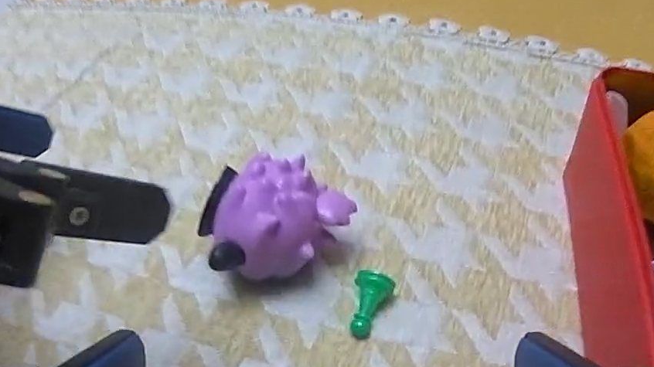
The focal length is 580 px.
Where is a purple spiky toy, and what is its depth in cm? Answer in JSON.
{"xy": [269, 217], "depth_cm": 21.5}
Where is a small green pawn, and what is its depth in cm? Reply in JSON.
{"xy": [376, 287], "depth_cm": 23.0}
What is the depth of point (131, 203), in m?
0.166
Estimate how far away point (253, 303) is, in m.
0.238
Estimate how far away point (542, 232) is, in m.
0.260
